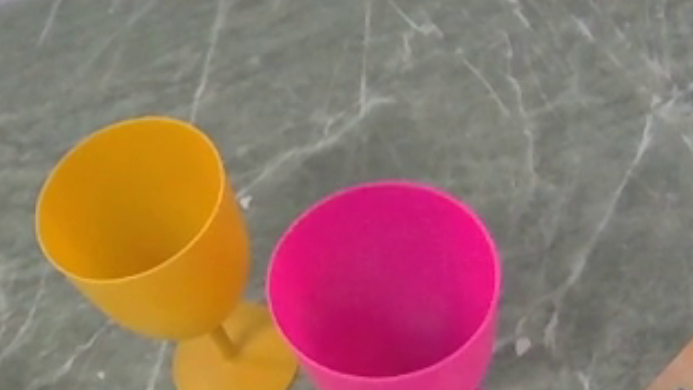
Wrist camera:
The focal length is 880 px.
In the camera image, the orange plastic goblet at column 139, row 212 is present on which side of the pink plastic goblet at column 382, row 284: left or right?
Left.
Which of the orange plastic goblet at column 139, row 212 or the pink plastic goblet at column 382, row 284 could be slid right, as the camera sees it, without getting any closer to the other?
The pink plastic goblet.
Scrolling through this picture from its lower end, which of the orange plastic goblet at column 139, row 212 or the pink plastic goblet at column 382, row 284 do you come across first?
The pink plastic goblet.
